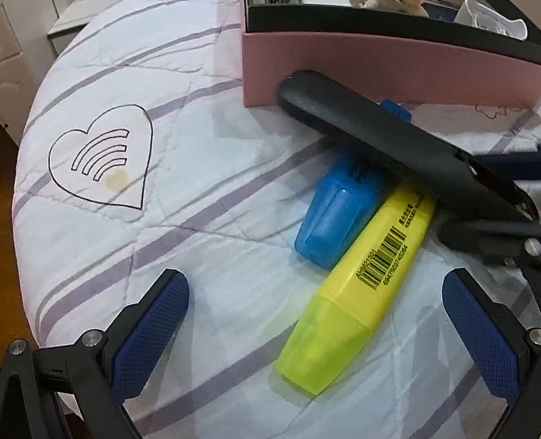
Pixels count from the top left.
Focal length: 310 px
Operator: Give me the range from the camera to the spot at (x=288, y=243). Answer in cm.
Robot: around 12.7 cm
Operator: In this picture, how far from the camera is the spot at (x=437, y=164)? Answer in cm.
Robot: around 11.4 cm
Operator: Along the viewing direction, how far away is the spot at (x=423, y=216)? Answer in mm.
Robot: around 124 mm
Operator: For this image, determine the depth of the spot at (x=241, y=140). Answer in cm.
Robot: around 14.9 cm
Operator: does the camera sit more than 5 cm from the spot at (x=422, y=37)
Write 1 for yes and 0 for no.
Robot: 1
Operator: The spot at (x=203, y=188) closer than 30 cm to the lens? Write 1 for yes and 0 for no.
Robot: 1
